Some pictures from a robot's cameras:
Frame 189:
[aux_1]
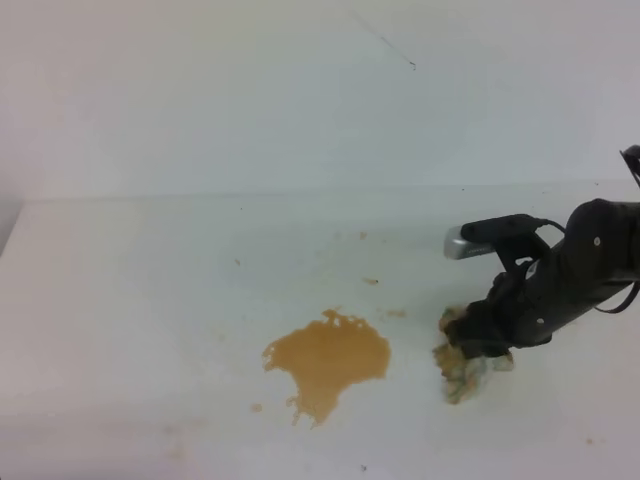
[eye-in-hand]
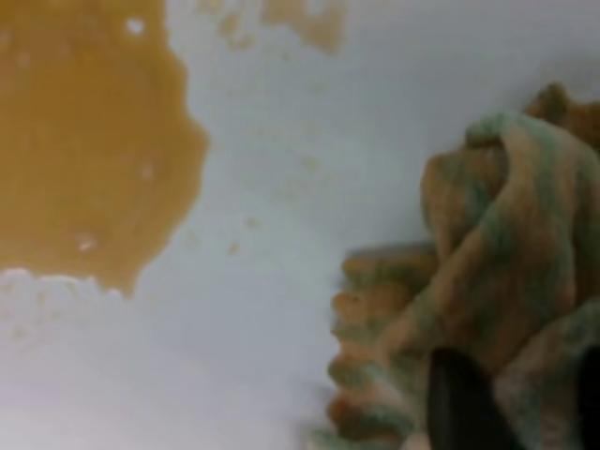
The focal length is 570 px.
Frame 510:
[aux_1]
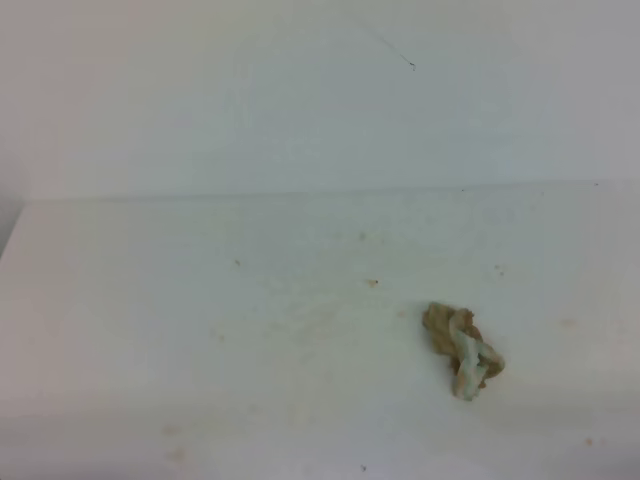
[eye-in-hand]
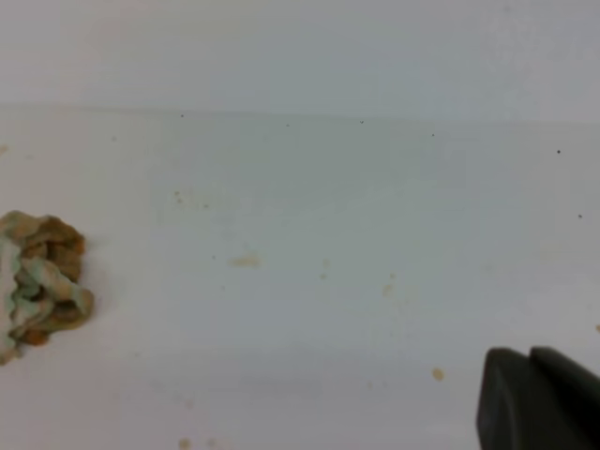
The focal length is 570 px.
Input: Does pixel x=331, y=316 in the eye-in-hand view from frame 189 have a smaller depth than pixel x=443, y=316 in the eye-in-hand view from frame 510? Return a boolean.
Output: True
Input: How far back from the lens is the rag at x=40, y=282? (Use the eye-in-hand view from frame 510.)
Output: Approximately 35.5cm
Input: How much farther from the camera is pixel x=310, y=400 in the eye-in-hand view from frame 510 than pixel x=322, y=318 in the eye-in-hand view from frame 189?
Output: 16.1cm
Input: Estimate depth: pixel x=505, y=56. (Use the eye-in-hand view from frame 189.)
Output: Approximately 15.6cm
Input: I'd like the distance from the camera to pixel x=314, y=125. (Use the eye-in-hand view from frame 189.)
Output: Approximately 16.2cm
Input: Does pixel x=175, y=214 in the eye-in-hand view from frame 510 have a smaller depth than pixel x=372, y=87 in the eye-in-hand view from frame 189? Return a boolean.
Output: False
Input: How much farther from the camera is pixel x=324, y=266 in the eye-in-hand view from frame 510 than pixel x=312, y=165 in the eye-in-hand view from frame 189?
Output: 25.8cm
